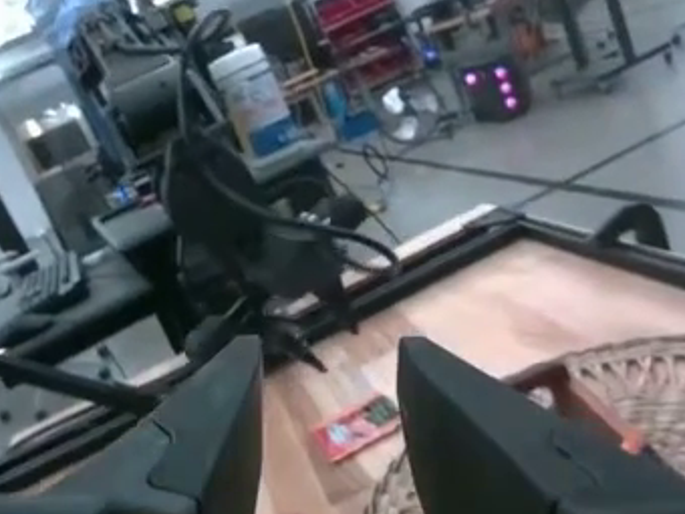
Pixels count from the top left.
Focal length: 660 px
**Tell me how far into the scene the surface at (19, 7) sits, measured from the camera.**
~3.795 meters

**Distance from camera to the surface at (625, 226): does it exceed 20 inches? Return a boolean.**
true

